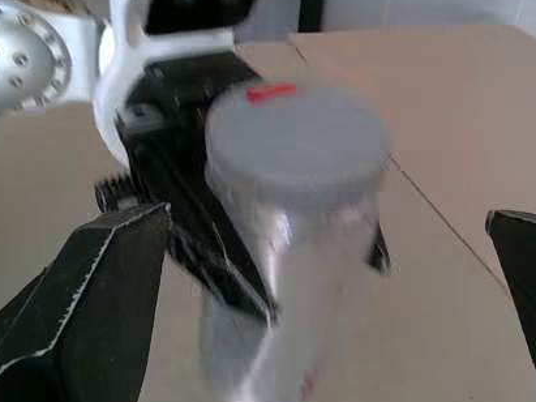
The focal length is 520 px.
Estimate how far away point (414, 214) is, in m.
0.42
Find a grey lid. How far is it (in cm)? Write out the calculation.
Pixel: (294, 163)
Edge pixels: (208, 128), (388, 158)
Span in pixels = sqrt((388 - 208)^2 + (158 - 128)^2) = 182 px
Physical span: about 4.7 cm
Depth = focal length * physical span / span in pixels = 520 * 4.7 / 182 = 13.4 cm
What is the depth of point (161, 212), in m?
0.10
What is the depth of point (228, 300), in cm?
14.5
